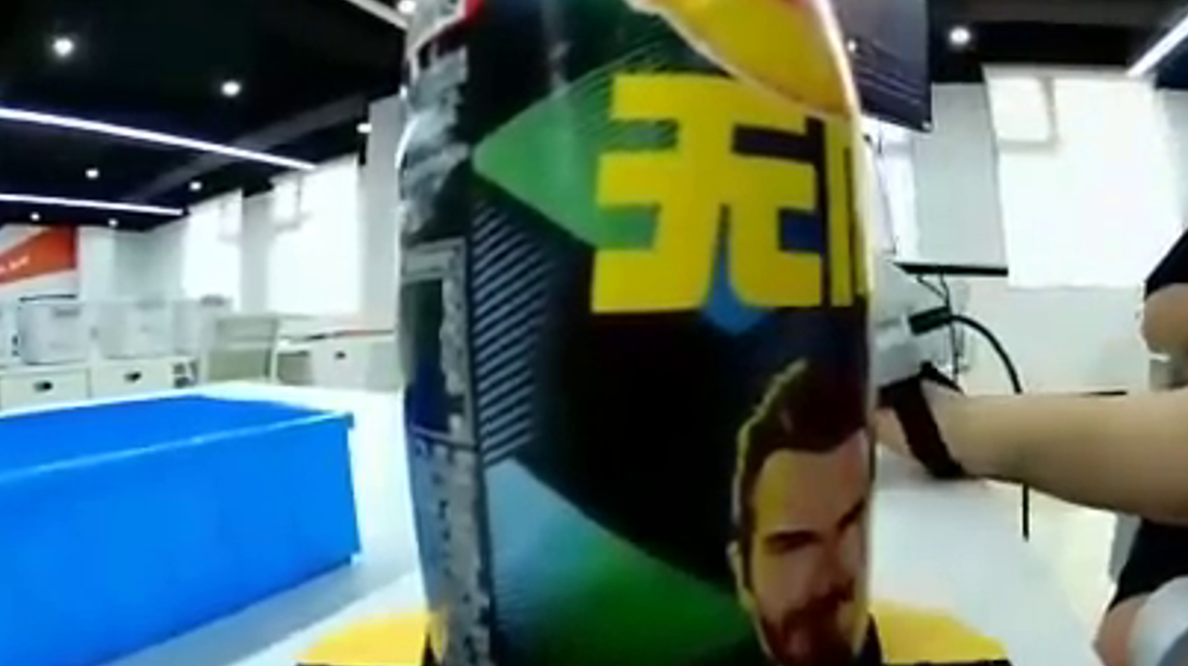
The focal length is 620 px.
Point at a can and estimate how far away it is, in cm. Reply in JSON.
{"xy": [635, 249], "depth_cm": 5.7}
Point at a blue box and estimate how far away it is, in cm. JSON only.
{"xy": [213, 490], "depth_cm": 19.2}
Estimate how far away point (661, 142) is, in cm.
5.7
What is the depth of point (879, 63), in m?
1.001
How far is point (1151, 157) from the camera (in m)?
3.733
